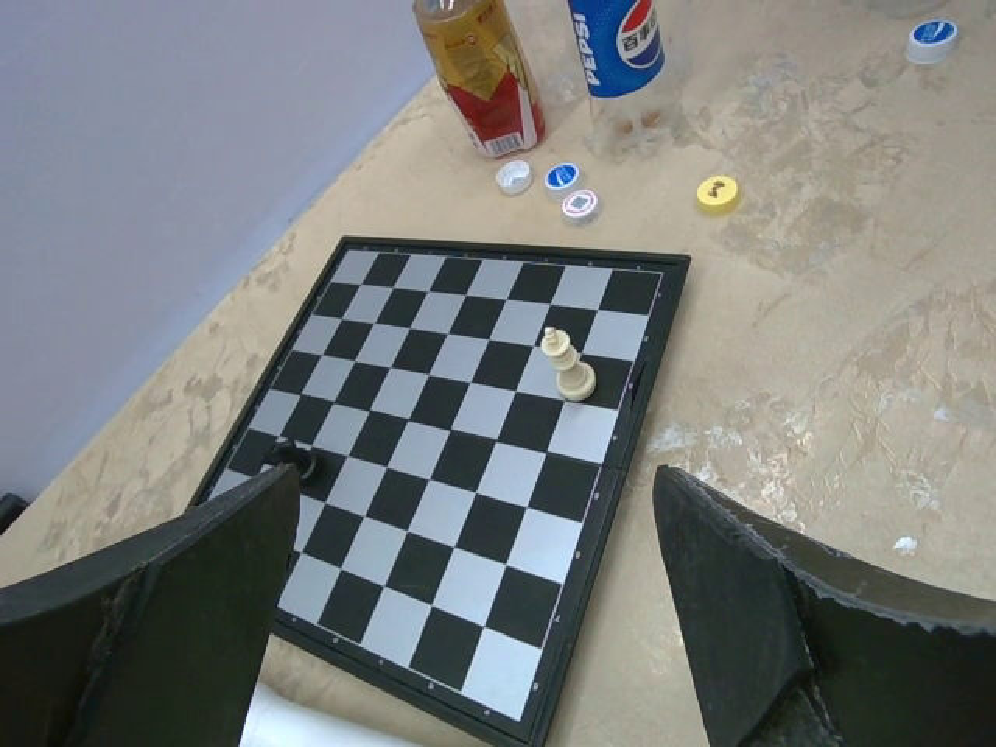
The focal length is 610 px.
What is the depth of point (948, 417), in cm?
32.3
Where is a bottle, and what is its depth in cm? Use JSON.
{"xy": [475, 50], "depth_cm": 47.6}
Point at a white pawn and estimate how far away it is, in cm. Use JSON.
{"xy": [576, 377], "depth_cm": 37.1}
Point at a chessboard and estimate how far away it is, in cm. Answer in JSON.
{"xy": [461, 489], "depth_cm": 38.2}
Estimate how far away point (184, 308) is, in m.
0.619
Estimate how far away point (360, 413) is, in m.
0.443
